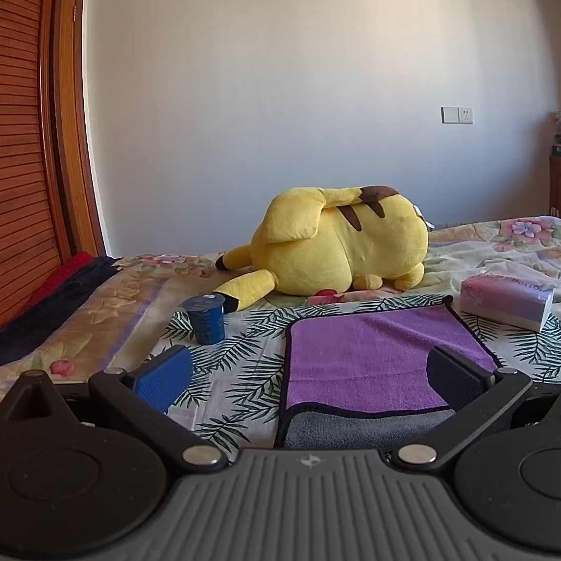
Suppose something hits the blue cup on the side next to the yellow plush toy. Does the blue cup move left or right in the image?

left

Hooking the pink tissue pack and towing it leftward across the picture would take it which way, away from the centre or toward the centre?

toward the centre

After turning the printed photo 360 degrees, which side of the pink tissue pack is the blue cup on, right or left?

left

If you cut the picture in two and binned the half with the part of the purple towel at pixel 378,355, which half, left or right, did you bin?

right

